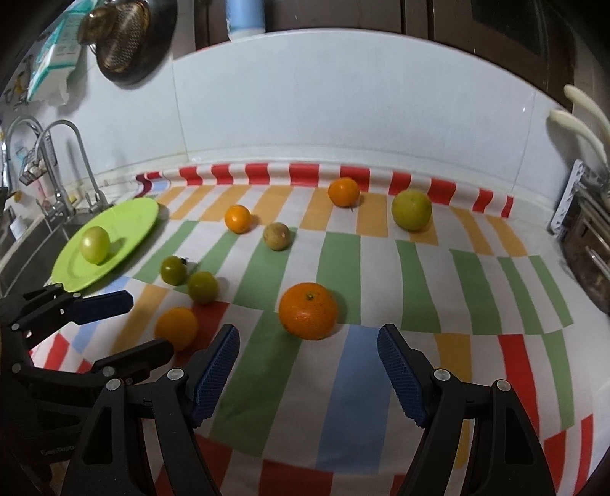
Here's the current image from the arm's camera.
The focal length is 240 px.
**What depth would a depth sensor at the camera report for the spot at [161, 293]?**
19.9 cm

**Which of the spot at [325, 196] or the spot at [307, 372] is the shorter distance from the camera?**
The spot at [307, 372]

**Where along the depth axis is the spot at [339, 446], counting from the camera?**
11.0 cm

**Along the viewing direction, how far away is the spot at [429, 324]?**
17.1 cm

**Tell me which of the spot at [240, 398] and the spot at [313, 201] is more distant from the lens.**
The spot at [313, 201]

